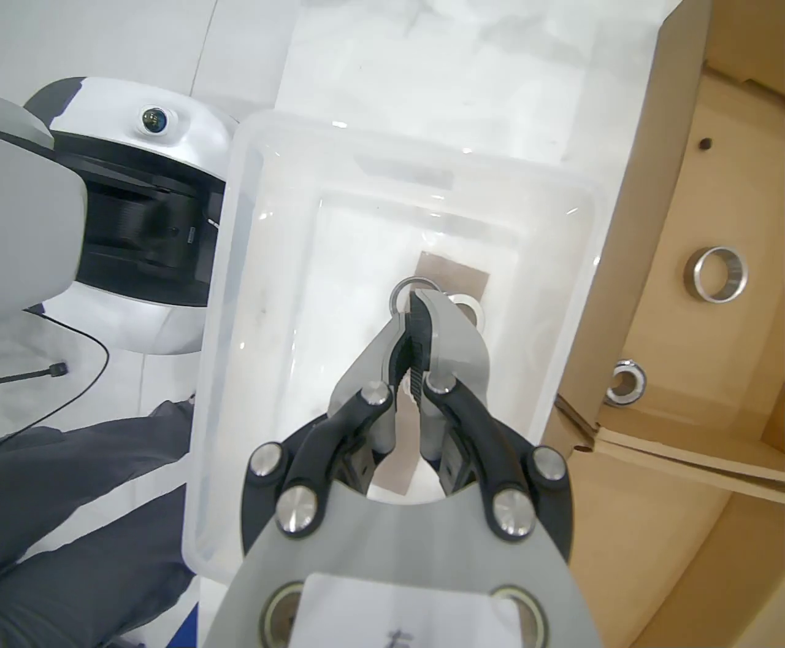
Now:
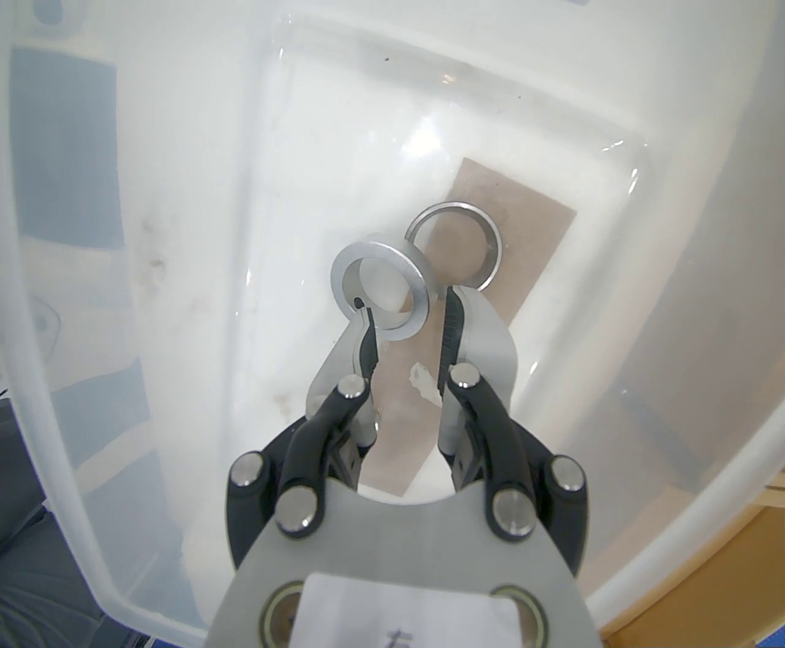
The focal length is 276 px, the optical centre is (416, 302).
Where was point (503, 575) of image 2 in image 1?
on the gripper
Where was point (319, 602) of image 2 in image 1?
on the gripper
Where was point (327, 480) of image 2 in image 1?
on the gripper
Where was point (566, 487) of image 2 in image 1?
on the gripper
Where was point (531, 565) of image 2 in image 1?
on the gripper
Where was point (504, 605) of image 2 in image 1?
on the gripper
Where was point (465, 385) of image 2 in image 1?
moved
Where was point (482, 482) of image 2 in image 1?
on the gripper
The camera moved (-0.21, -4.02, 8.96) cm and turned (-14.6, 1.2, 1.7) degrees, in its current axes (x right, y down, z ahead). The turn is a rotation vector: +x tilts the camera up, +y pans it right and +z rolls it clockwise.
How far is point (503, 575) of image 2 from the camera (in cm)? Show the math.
In image 1: it moves with the camera, so can't triangulate
Depth ≈ 4.9 cm
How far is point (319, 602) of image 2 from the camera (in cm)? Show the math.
In image 1: it moves with the camera, so can't triangulate
Depth ≈ 4.4 cm
